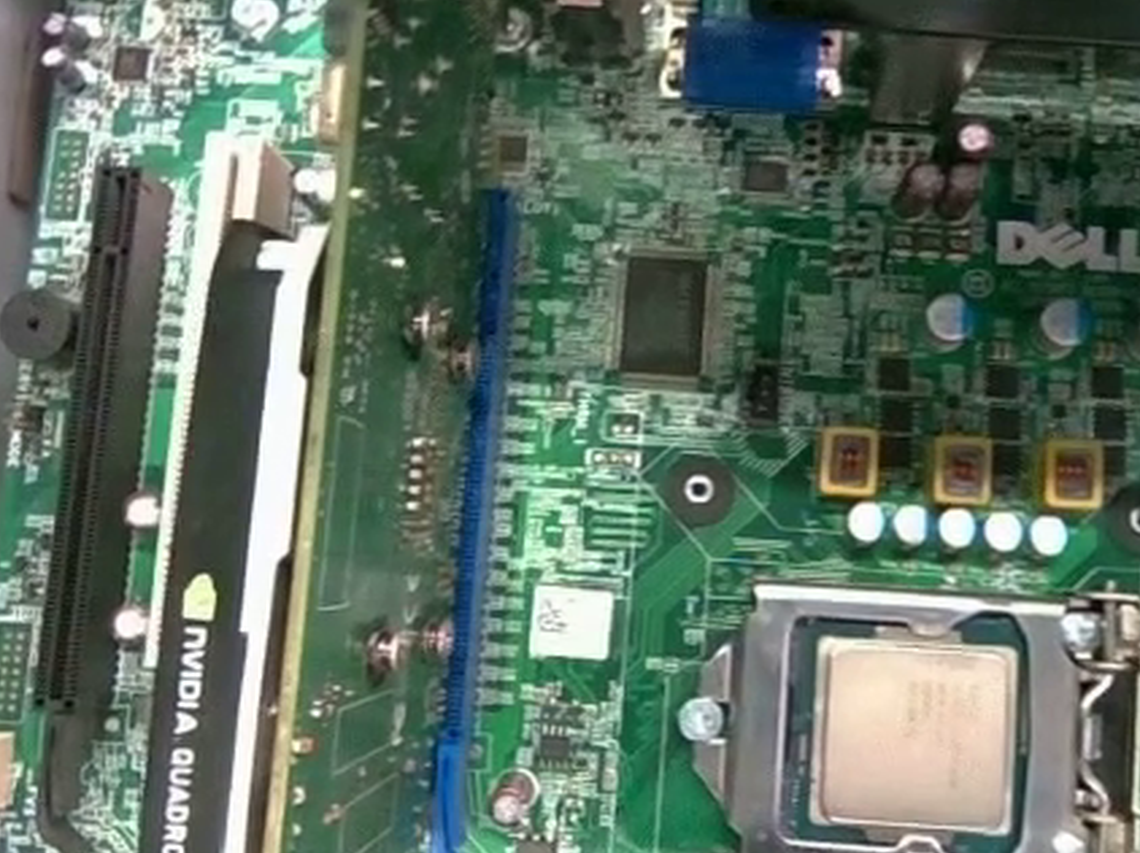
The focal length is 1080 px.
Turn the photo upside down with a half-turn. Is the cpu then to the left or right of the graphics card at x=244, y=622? left
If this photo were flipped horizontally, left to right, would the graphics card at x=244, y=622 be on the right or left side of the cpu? right
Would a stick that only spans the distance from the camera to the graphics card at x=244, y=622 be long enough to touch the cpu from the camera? no
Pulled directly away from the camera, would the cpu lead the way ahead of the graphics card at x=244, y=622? yes
